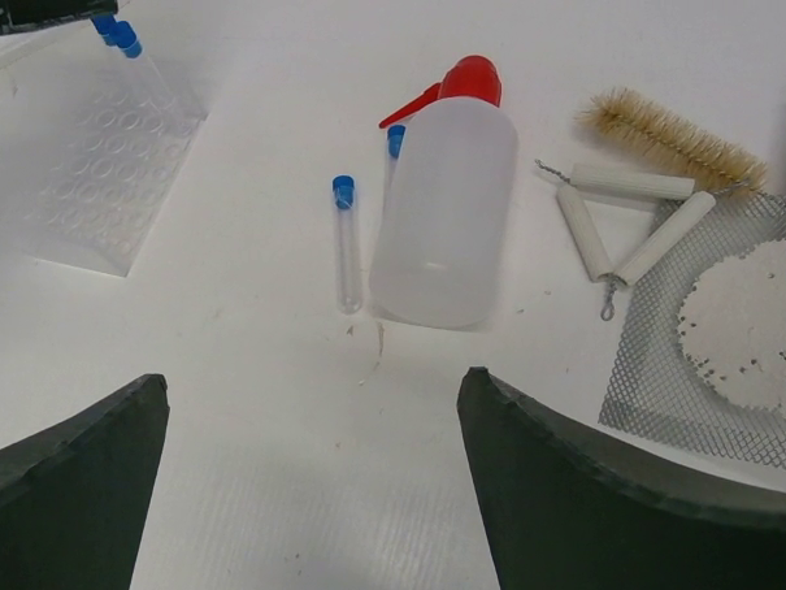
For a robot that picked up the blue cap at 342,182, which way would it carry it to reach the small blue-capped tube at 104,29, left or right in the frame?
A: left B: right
A
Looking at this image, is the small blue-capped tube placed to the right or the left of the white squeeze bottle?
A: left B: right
A
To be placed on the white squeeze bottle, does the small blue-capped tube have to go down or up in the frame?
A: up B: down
B
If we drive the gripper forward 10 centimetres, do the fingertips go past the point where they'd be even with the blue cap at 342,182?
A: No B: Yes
A
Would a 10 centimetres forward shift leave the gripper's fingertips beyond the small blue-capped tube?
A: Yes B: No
B
